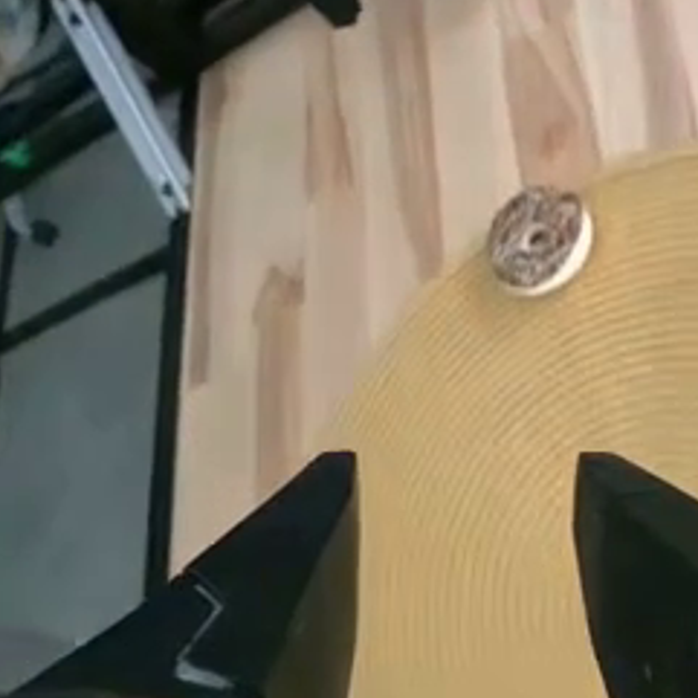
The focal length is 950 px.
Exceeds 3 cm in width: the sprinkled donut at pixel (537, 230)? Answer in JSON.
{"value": true}
